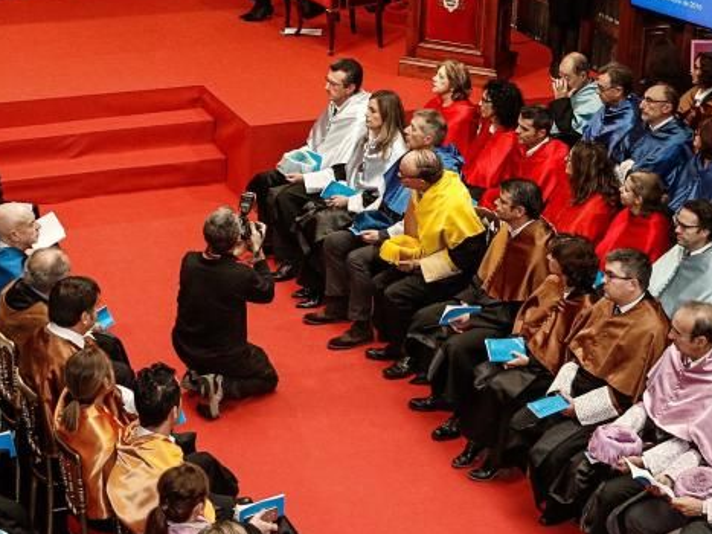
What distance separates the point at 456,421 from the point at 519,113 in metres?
2.42

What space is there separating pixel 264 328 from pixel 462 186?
161cm

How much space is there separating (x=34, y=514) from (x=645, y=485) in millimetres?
2875

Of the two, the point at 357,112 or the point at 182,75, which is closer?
the point at 357,112

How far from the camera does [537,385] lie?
8.24 m

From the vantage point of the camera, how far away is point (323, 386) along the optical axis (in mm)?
9479

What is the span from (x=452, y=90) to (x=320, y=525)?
3507 millimetres

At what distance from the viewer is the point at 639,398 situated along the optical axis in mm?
7896

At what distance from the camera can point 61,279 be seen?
7653mm

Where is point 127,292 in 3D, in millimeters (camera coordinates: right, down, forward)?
(-1462, 159, 10594)

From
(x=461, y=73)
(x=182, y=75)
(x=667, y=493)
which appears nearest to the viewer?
(x=667, y=493)

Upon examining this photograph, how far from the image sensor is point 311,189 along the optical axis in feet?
34.7

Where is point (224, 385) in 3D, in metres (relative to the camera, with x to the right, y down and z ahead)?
(-0.73, 0.65, 9.18)

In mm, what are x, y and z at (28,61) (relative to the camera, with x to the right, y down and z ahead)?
(-2623, -1644, 13205)

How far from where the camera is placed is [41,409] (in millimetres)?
7478

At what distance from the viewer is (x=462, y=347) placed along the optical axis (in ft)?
28.6

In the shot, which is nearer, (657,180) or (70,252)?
(657,180)

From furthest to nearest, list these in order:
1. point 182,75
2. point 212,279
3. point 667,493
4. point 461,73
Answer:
point 182,75, point 461,73, point 212,279, point 667,493

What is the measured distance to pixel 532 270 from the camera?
8.88 metres

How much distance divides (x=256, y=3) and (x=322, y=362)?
18.4ft

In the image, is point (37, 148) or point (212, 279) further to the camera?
point (37, 148)

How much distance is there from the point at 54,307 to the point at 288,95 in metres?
5.27

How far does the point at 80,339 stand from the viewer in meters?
7.57
